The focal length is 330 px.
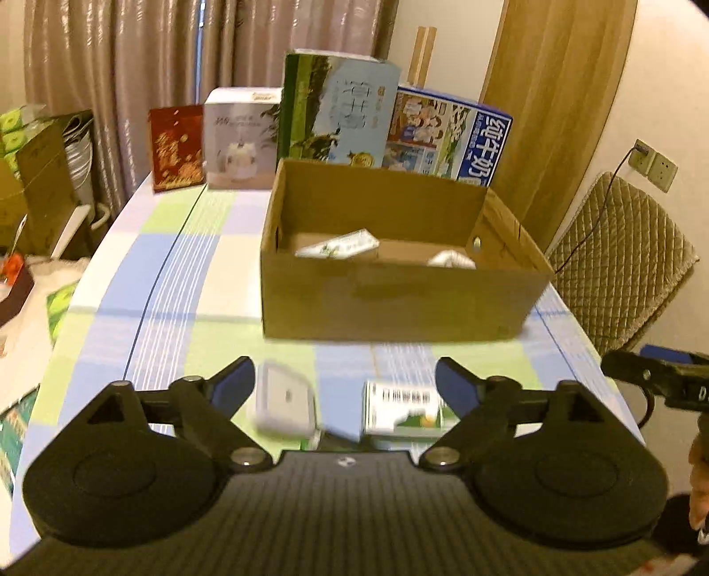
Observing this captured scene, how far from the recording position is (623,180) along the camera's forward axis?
672 mm

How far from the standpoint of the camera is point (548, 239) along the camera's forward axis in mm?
1034

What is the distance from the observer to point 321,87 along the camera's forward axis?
1.615 ft

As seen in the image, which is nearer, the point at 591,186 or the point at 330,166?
the point at 330,166

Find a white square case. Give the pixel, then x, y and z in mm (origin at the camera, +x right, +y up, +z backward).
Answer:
[286, 406], at (-53, -109, -273)

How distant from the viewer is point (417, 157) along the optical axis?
65.7cm

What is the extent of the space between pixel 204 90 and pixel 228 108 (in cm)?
94.2

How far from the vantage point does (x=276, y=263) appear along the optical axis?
0.963 feet

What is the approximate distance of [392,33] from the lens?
113.7cm

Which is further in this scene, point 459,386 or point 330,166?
point 330,166

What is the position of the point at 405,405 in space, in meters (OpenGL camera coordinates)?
(0.057, -0.121, -0.302)

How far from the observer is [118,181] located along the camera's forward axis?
131.1cm

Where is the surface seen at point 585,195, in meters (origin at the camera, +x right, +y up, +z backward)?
(0.741, 0.266, -0.805)

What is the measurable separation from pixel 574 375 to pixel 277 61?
1.483 metres

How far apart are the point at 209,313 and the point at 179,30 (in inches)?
52.97

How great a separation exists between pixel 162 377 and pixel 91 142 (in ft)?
4.637

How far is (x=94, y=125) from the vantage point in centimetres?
105.6

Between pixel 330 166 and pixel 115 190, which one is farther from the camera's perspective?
pixel 115 190
